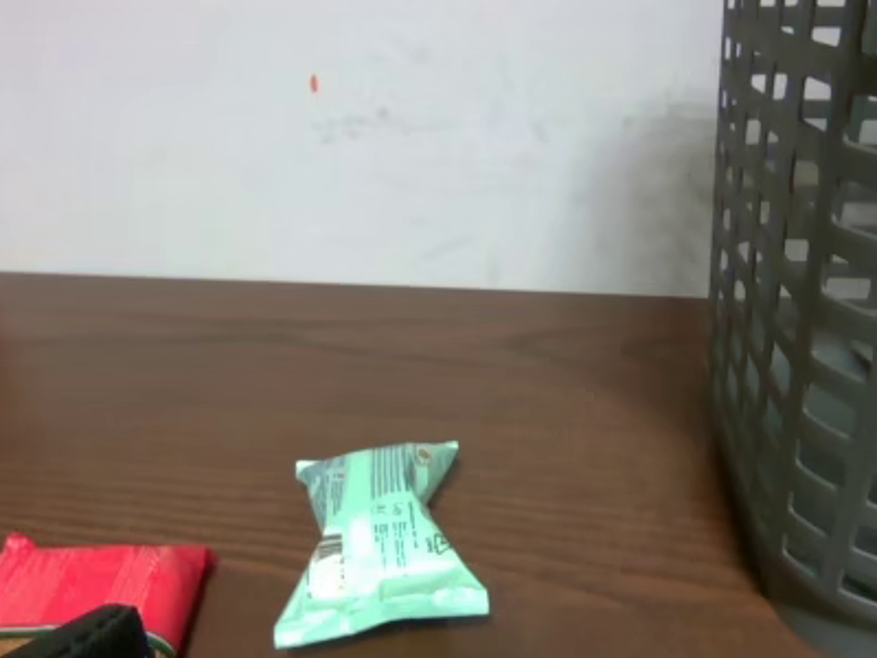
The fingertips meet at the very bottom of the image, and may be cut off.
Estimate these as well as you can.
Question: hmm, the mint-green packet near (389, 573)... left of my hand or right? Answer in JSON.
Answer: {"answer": "left"}

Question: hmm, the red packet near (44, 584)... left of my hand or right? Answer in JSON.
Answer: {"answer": "left"}

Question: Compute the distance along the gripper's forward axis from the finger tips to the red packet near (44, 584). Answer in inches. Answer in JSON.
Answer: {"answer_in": 6.4}

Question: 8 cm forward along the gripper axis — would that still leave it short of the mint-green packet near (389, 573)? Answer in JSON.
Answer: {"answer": true}

